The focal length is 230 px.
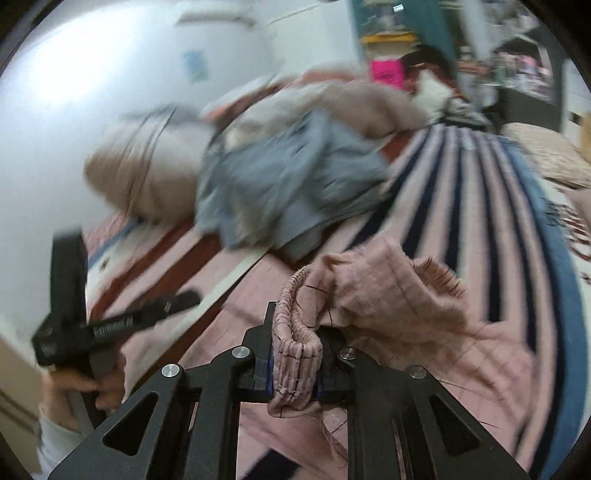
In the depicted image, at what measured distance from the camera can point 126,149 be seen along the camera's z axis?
1.229 feet

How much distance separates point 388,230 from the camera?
1.097ft

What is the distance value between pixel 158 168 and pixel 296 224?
13.74 inches

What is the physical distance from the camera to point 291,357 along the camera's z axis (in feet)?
0.240

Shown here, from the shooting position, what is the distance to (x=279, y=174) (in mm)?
298

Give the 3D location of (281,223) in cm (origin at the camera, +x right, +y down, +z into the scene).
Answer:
(-1.1, -3.6, 29.4)

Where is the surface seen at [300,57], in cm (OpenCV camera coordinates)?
(13.4, -269.9, 230.5)

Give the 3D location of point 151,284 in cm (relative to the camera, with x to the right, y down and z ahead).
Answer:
(-24.7, 6.0, 34.9)

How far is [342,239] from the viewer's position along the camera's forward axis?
1.119 ft

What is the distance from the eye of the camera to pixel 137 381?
0.675 feet

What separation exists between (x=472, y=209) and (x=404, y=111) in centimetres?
54.9

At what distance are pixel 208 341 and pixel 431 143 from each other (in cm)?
85.4

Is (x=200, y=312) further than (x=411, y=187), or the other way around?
(x=411, y=187)

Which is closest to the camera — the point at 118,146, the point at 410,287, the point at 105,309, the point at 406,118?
the point at 410,287

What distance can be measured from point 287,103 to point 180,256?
1.545 ft

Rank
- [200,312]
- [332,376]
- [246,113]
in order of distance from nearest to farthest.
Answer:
1. [332,376]
2. [200,312]
3. [246,113]

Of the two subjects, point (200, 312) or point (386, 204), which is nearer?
point (200, 312)

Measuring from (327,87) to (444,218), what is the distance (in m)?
0.486

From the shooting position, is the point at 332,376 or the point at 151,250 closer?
the point at 332,376

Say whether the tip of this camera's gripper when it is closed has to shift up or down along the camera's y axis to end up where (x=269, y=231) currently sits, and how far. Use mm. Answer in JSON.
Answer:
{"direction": "up", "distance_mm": 63}

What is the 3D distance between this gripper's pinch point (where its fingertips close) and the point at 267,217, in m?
0.182

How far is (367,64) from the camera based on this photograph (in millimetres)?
1780

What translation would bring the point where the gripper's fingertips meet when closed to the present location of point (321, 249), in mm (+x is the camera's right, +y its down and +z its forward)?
(44, -39, 202)

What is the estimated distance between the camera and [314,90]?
1.704 feet

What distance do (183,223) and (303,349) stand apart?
498 millimetres

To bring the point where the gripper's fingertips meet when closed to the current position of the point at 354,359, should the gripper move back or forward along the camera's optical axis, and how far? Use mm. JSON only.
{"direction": "back", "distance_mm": 53}

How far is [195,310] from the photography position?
0.942 feet
